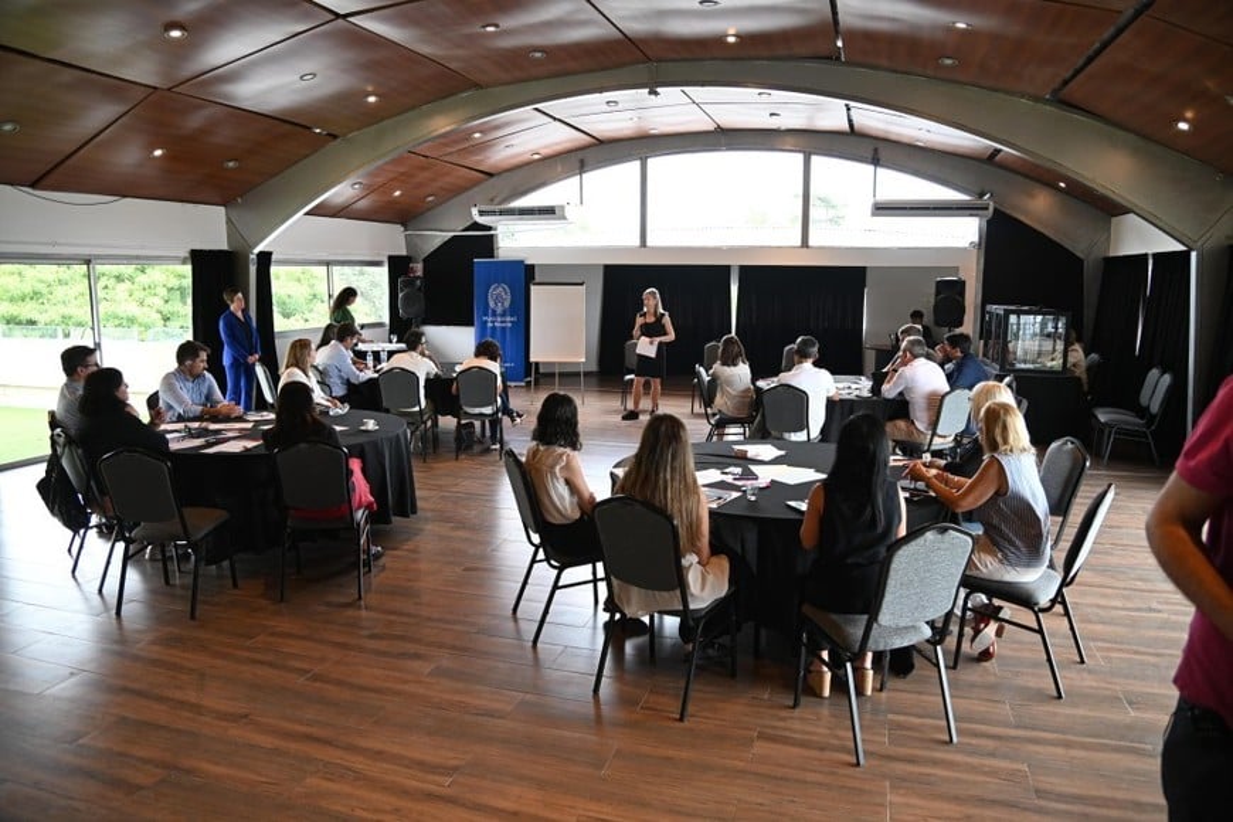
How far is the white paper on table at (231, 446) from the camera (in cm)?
505.3
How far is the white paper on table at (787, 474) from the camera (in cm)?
438.7
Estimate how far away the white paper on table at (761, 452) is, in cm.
487.1
